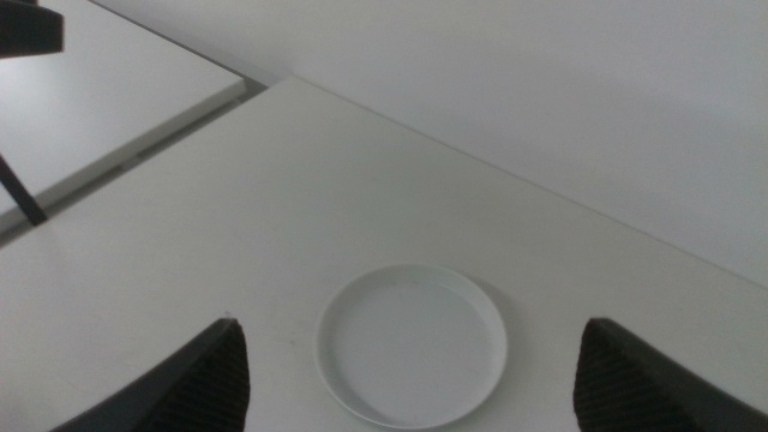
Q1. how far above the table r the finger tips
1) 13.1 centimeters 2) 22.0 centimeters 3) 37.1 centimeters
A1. 3

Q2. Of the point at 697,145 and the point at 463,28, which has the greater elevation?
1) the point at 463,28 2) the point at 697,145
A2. 1

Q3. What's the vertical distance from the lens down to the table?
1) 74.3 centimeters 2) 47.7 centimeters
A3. 2

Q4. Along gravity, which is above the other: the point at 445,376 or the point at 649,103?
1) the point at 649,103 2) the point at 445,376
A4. 1

